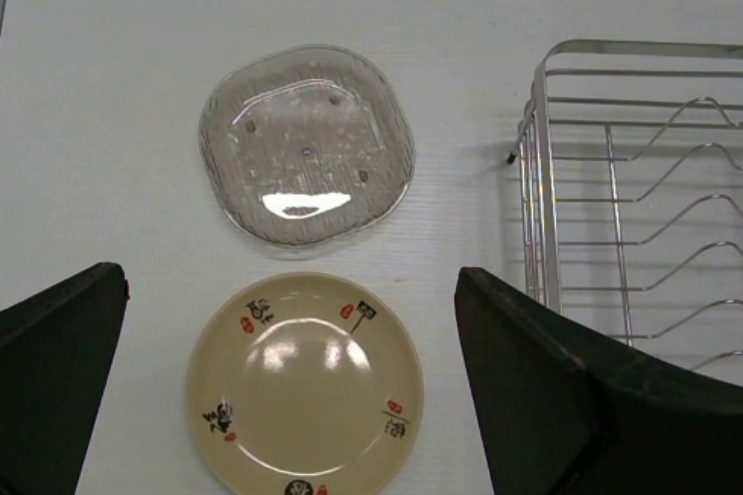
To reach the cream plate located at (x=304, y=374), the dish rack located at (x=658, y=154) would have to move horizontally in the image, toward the left.
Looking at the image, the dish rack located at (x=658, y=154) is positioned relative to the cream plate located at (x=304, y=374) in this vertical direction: up.
